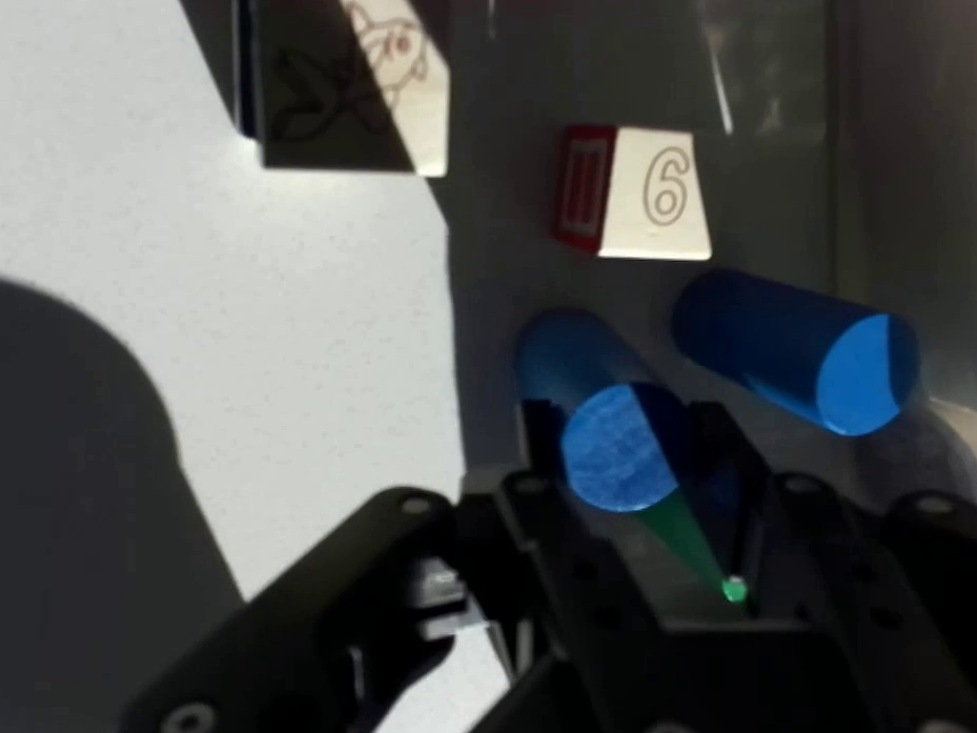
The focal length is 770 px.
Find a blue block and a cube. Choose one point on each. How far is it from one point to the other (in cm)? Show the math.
Blue block: at (815, 350), depth ~ 17.2 cm
Cube: at (628, 190), depth ~ 17.5 cm
Offset in the image plane ~ 5.5 cm
Depth offset = 17.5 - 17.2 = 0.3 cm
Straight-line distance = sqrt(offset in the image plane**2 + depth offset**2) = sqrt(5.5**2 + 0.3**2) = 5.5 cm
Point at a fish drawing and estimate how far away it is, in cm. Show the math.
Location: (352, 85)
Edge pixels: (275, 72), (427, 72)
Size in the image = 427 - 275 = 152 px
Physical size ~ 2.4 cm
Depth = focal length * physical size / size in the image = 770 * 2.4 / 152 = 12.2 cm
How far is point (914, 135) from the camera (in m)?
0.188
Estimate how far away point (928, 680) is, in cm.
7.6
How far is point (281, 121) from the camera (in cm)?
12.1
